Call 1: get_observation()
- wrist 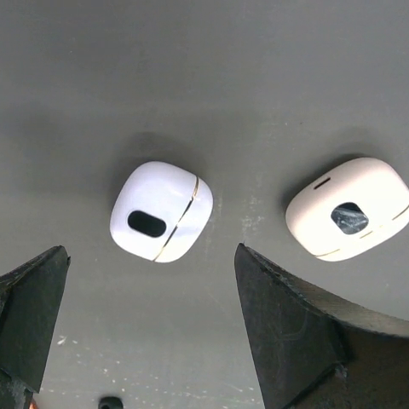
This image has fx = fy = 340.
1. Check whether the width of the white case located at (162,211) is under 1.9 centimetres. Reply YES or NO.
NO
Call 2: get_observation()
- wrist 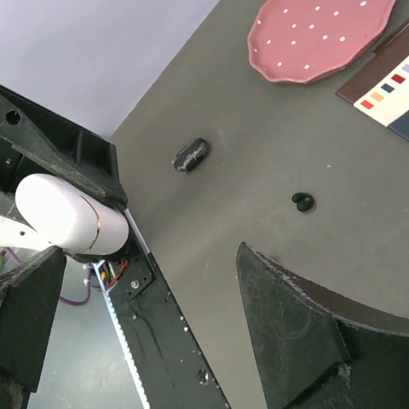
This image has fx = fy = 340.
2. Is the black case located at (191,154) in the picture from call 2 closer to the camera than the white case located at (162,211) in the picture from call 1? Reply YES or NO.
NO
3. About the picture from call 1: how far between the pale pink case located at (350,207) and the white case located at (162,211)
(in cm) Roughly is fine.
8 centimetres
